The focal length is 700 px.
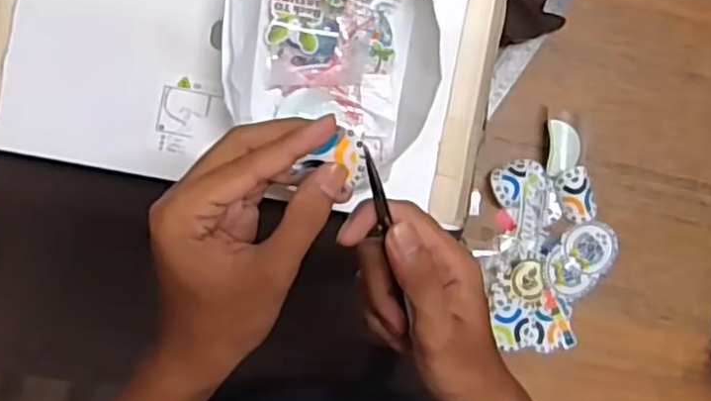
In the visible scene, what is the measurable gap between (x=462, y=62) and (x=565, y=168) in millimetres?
222

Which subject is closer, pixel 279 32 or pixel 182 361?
pixel 182 361

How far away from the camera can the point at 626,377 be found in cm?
74.3

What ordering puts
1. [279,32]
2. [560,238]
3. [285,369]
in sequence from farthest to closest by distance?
[560,238] > [285,369] > [279,32]

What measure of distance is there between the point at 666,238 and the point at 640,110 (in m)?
0.141

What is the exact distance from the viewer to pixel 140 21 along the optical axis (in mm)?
561

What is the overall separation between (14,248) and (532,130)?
0.524m

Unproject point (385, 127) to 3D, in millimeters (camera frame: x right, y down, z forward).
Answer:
(24, -59, 562)

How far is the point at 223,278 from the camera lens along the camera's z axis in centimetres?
34.5

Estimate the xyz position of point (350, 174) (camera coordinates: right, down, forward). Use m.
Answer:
(-0.002, -0.013, 0.362)

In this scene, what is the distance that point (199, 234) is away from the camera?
0.343 metres

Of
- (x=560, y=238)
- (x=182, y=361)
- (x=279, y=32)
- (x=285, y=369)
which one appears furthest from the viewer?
(x=560, y=238)

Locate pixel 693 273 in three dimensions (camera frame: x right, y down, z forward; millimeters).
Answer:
(371, 80, 757)

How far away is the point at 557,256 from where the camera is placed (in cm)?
73.7

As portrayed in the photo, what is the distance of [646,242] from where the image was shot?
2.458 ft

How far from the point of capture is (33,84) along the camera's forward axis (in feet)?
1.829

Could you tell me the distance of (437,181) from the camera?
57.3 centimetres

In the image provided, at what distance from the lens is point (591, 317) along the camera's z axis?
747 mm

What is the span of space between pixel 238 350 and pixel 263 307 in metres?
0.027

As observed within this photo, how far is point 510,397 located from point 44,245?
18.02 inches

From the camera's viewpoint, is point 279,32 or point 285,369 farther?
point 285,369

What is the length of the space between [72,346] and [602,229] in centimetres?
54.5

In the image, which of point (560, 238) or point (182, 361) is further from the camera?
point (560, 238)
